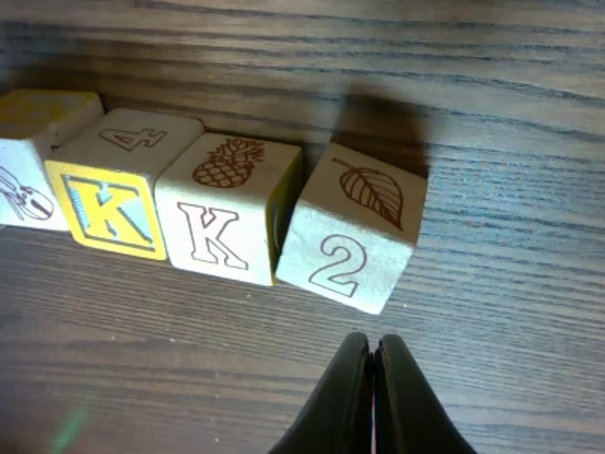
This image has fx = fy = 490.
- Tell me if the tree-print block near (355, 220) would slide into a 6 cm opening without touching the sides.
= yes
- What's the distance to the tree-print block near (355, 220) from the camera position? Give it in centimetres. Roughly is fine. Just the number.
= 12
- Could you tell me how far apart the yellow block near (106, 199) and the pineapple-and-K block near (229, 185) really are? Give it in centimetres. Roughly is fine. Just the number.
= 3
